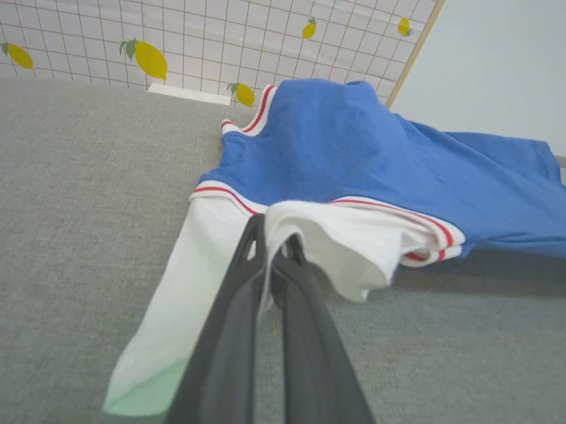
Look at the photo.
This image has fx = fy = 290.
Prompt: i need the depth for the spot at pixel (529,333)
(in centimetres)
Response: about 19.2 cm

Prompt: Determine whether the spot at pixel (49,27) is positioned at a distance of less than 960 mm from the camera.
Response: yes

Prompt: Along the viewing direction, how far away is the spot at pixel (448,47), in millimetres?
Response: about 902 mm

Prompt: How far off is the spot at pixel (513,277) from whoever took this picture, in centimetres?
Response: about 22.6 cm

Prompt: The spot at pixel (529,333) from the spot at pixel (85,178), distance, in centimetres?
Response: about 30.9 cm

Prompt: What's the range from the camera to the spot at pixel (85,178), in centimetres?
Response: about 18.9 cm

